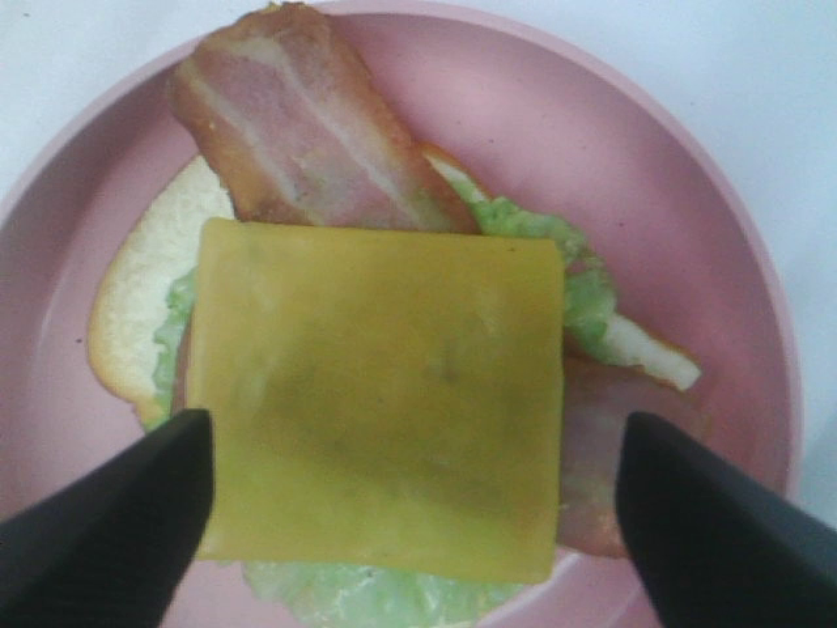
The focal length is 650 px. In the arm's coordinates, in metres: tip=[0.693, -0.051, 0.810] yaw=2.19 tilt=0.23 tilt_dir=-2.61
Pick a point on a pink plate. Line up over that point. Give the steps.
Pink plate: at (547, 124)
Spot straight below the gripper: (414, 413)
Gap right in the picture ≈ 0.036 m
Gap up in the picture ≈ 0.068 m
Picture right, in the arm's axes = (cos(yaw), sin(yaw)) = (cos(2.19), sin(2.19)) = (-0.580, 0.814)
Picture up, in the arm's axes = (-sin(yaw), cos(yaw)) = (-0.814, -0.580)
Move = gap right × picture right + gap up × picture up = 0.036 × (-0.580, 0.814) + 0.068 × (-0.814, -0.580) = (-0.076, -0.010) m
Goal = tip + move = (0.693, -0.051) + (-0.076, -0.010) = (0.617, -0.061) m
Distance to move = √((-0.076)² + (-0.010)²) = 0.077 m
Lined up to begin with (within 0.02 m)? 0.077 ≥ 0.02, so no
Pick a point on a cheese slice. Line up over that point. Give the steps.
Cheese slice: at (375, 369)
Spot straight below the gripper: (414, 413)
Gap right in the picture ≈ -0.009 m
Gap up in the picture ≈ 0.010 m
Picture right, in the arm's axes = (cos(yaw), sin(yaw)) = (cos(2.19), sin(2.19)) = (-0.580, 0.814)
Picture up, in the arm's axes = (-sin(yaw), cos(yaw)) = (-0.814, -0.580)
Move = gap right × picture right + gap up × picture up = -0.009 × (-0.580, 0.814) + 0.010 × (-0.814, -0.580) = (-0.003, -0.013) m
Goal = tip + move = (0.693, -0.051) + (-0.003, -0.013) = (0.690, -0.064) m
Distance to move = √((-0.003)² + (-0.013)²) = 0.013 m
Lined up to begin with (within 0.02 m)? 0.013 < 0.02, so yes
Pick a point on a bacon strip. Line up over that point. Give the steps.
Bacon strip: at (277, 101)
Spot straight below the gripper: (414, 413)
Gap right in the picture ≈ -0.032 m
Gap up in the picture ≈ 0.069 m
Picture right, in the arm's axes = (cos(yaw), sin(yaw)) = (cos(2.19), sin(2.19)) = (-0.580, 0.814)
Picture up, in the arm's axes = (-sin(yaw), cos(yaw)) = (-0.814, -0.580)
Move = gap right × picture right + gap up × picture up = -0.032 × (-0.580, 0.814) + 0.069 × (-0.814, -0.580) = (-0.038, -0.066) m
Goal = tip + move = (0.693, -0.051) + (-0.038, -0.066) = (0.655, -0.117) m
Distance to move = √((-0.038)² + (-0.066)²) = 0.076 m
Lined up to begin with (within 0.02 m)? 0.076 ≥ 0.02, so no
